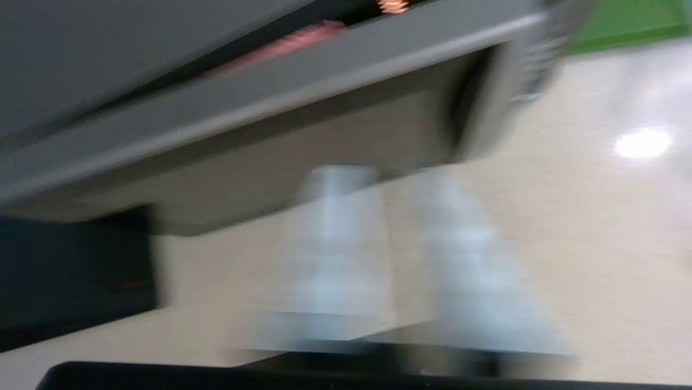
Prompt: How far back from the lens is point (276, 39)? I need it in cm.
Response: around 21.5 cm

Prompt: Along the viewing direction, how far away is point (166, 122)? I need it in cm.
Response: around 21.3 cm

Prompt: Would you say point (563, 271) lies more than 20 cm from where the camera is?
Response: yep

